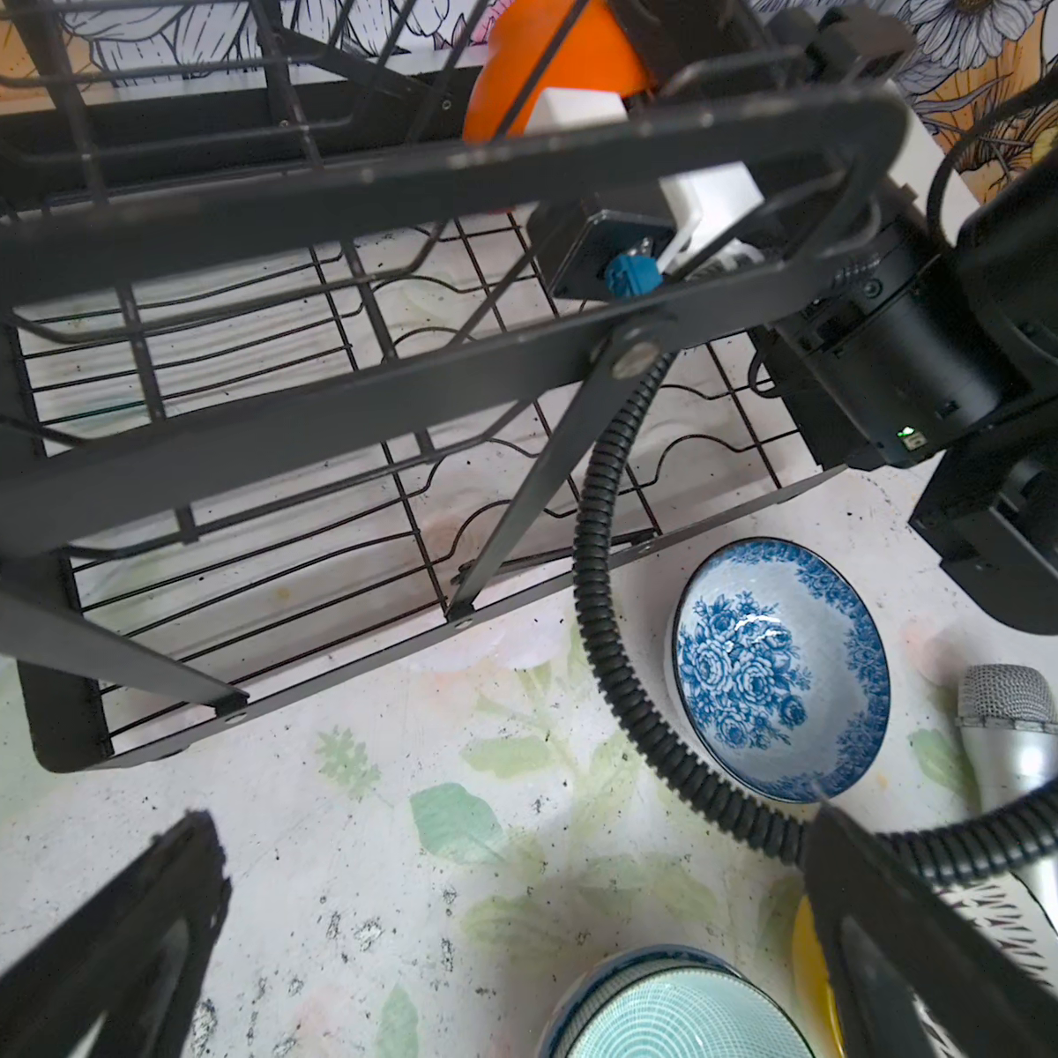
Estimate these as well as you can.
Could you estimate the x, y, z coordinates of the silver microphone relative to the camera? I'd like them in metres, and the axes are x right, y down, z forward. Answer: 0.272, 0.109, 0.330
